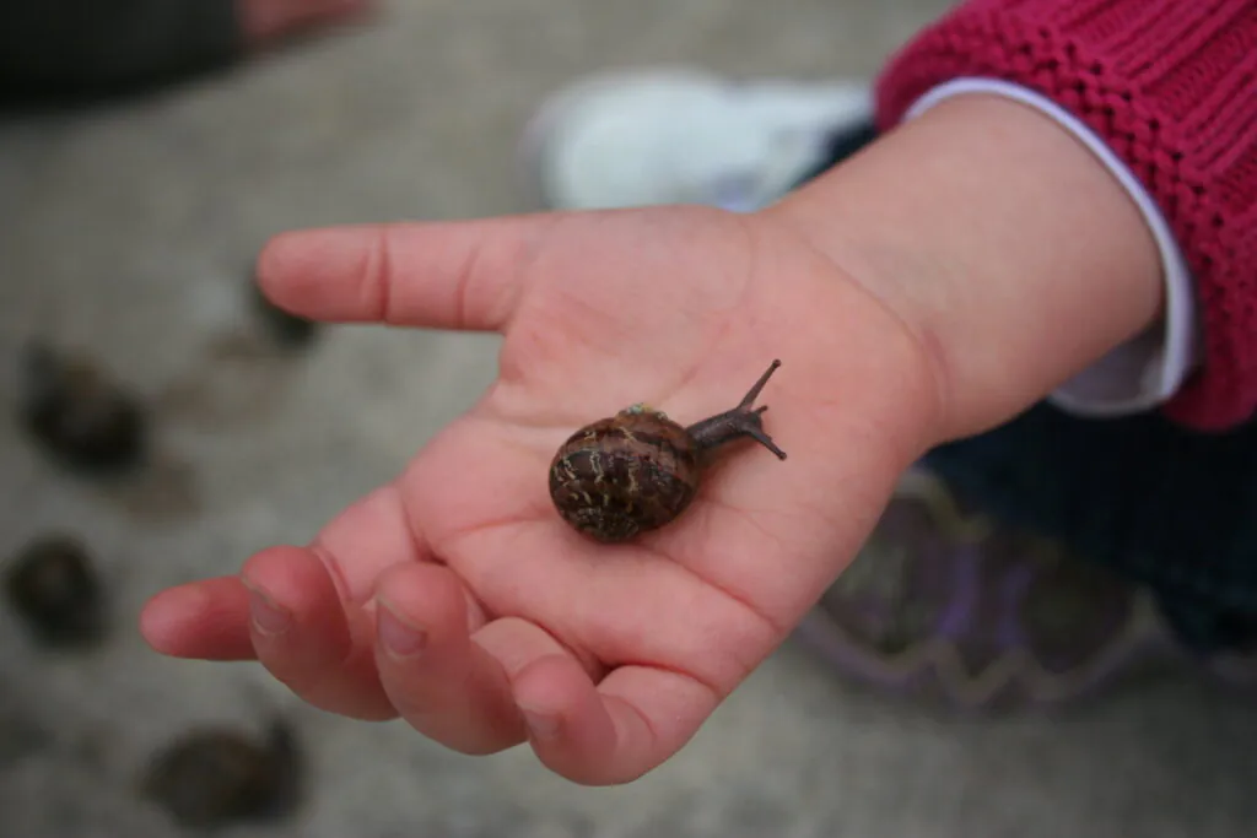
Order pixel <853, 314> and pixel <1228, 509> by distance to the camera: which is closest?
pixel <853, 314>
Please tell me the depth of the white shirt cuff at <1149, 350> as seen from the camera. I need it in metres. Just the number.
0.254
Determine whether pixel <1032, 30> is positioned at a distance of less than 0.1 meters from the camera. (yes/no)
no
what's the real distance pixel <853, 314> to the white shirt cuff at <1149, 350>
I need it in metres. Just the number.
0.061
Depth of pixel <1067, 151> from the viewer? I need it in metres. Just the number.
0.236
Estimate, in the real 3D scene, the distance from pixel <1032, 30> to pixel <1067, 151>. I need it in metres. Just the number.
0.020
